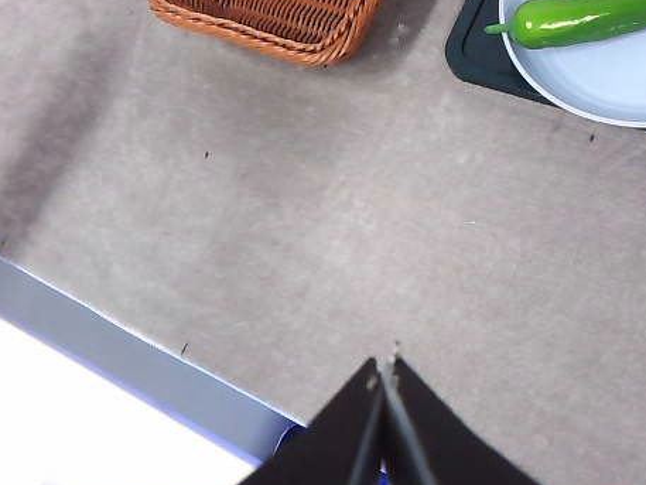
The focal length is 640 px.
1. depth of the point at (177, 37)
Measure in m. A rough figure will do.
Roughly 0.58 m.
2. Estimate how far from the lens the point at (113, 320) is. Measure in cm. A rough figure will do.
I'd estimate 52 cm.
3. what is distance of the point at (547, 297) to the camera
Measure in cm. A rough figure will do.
39 cm, roughly.
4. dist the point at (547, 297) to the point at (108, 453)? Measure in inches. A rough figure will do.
About 14 in, straight-line.
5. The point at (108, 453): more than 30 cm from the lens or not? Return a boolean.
true
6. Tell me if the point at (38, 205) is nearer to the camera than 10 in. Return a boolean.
false
